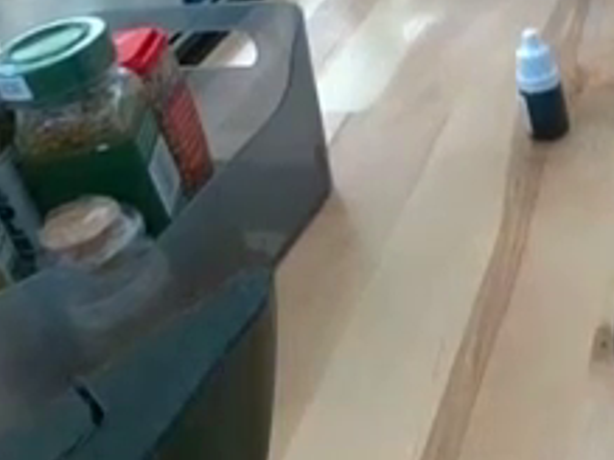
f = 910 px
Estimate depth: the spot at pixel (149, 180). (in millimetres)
Its depth is about 349 mm.
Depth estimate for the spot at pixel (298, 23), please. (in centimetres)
38 cm, roughly.
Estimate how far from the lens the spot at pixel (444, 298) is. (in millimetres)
That's 334 mm.
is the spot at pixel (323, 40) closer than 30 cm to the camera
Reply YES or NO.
NO.
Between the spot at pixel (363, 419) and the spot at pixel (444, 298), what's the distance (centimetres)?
Just about 6 cm.
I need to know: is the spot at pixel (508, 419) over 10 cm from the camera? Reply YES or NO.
YES.
